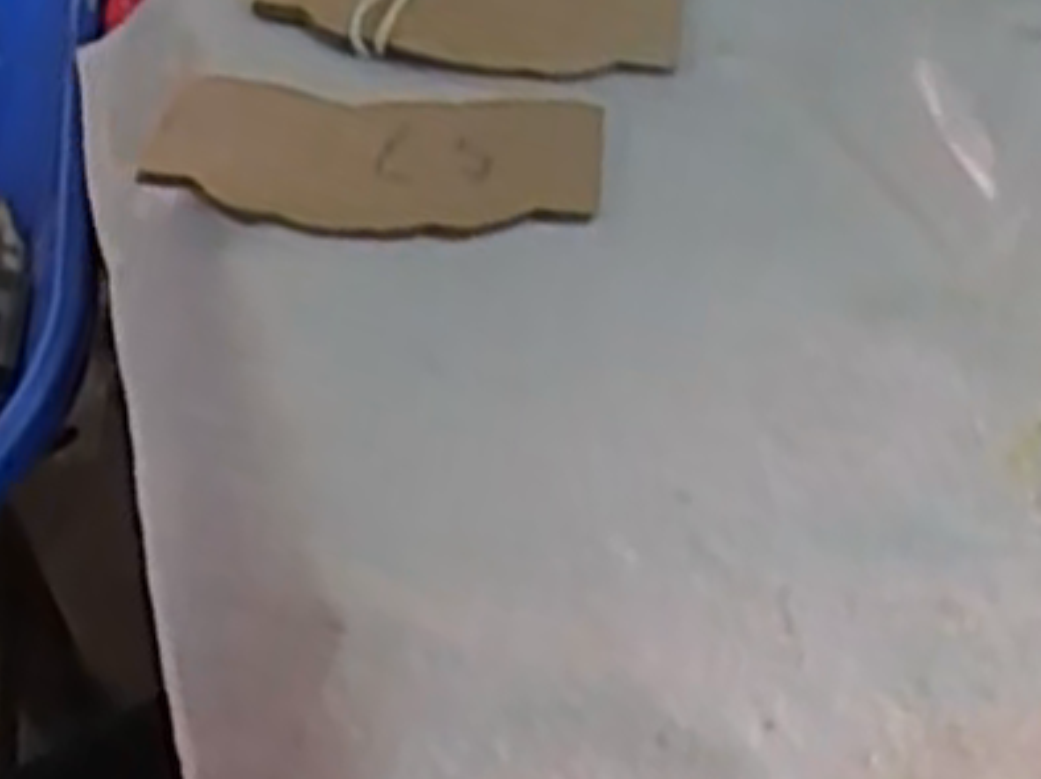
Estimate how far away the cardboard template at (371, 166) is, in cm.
44.5
